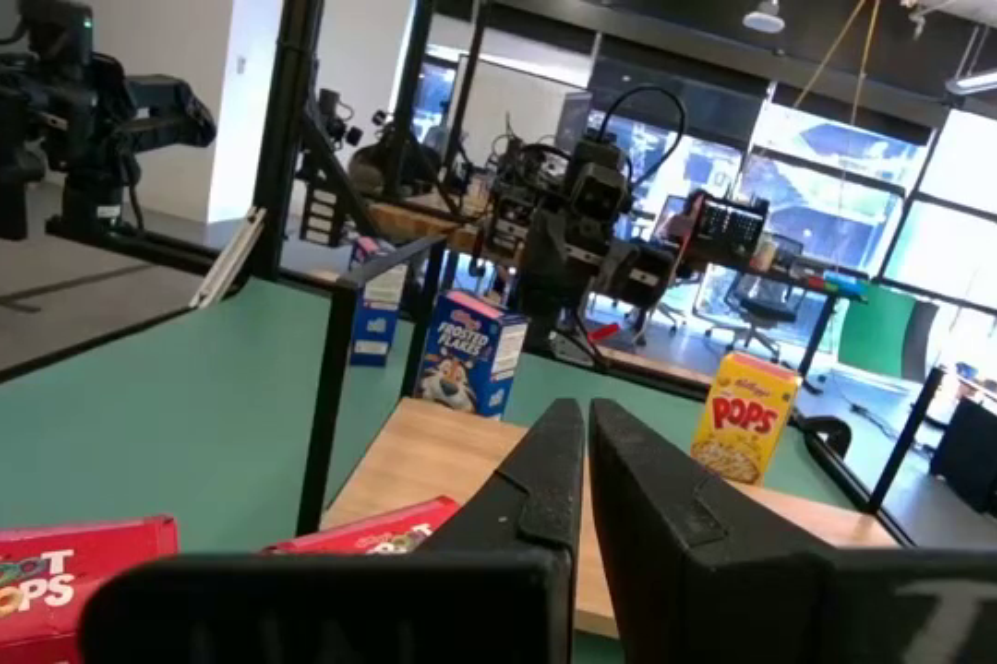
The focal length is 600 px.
**Within 4 cm, is the end effector aimed at the black frame bar at (351, 283)?**
No

**What distance along the pointing axis separates the jaws from the black frame bar at (351, 283) (cm)? Leave out the unit.**
15.7

**Say whether the blue box at (475, 332) is less than 60 cm from the pincer tips.**
Yes

**From the tips of the fingers, how far is it to the red box at (32, 570) (cm)? Leave out the unit.**
16.1

